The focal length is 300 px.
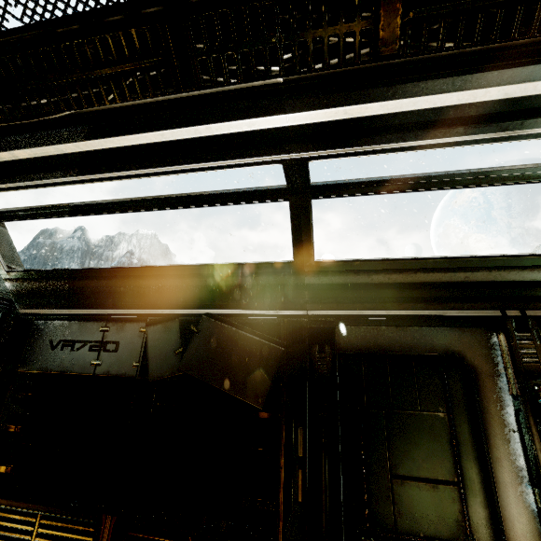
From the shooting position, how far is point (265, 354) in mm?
2965

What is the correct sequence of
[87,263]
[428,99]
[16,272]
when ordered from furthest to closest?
[87,263] → [16,272] → [428,99]

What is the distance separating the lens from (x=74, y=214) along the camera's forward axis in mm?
3004

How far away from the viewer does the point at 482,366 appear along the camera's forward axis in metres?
2.63

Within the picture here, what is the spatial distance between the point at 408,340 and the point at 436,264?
2.46ft

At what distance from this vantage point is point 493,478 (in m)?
2.36

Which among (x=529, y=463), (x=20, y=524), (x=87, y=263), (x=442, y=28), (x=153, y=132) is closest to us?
(x=442, y=28)

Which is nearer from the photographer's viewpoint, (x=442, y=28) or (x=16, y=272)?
(x=442, y=28)

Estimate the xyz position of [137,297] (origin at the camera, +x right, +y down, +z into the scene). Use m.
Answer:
(-1.48, 0.30, 3.31)

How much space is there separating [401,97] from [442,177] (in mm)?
898

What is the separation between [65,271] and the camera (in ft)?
10.9

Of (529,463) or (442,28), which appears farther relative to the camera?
(529,463)

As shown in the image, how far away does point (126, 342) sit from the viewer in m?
3.34

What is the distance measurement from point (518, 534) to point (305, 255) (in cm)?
259

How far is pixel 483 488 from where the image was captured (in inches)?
93.4

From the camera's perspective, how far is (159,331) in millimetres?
3296

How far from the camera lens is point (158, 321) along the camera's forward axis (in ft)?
11.0

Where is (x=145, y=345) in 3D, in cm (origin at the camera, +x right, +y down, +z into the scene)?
(-139, 83, 330)

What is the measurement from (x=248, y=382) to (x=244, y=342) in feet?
1.25

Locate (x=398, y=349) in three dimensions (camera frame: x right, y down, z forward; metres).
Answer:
(1.19, 0.73, 2.80)

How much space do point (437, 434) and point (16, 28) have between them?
4.10m

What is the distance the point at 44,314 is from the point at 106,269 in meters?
1.24

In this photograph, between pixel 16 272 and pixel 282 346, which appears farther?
pixel 16 272
